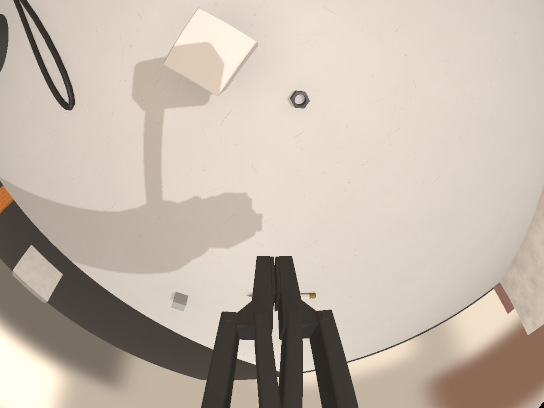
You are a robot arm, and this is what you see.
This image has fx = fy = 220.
Prompt: How much reach is still needed along the approach axis to get level with the cube at column 210, row 51 in mm? Return JSON.
Response: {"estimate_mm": 51}

Prompt: How much reach is still needed along the approach axis to get level with the nut at column 305, row 101 in mm? Return JSON.
Response: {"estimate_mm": 88}

Prompt: How much reach is still needed along the approach axis to get level with the point at column 434, row 179 in mm? Return JSON.
Response: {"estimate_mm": 94}

Prompt: How much reach is still needed along the approach axis to get level with the block at column 179, row 301 in mm? Return JSON.
Response: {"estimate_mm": 78}

Prompt: How much reach is still needed along the approach axis to get level with the point at column 247, row 106 in mm? Return JSON.
Response: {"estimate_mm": 93}

Prompt: How much reach is still needed along the approach axis to get level with the point at column 122, row 68 in mm? Return JSON.
Response: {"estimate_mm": 92}

